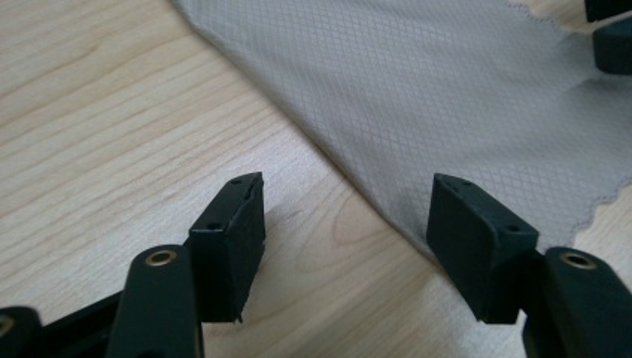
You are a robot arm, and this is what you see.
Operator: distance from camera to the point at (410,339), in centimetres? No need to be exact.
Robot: 10cm
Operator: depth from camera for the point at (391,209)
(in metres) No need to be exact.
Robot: 0.11m
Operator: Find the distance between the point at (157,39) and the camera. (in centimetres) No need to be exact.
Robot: 14cm
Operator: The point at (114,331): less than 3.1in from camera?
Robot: Yes
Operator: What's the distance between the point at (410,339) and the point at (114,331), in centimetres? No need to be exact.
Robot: 8cm
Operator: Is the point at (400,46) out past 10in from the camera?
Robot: No
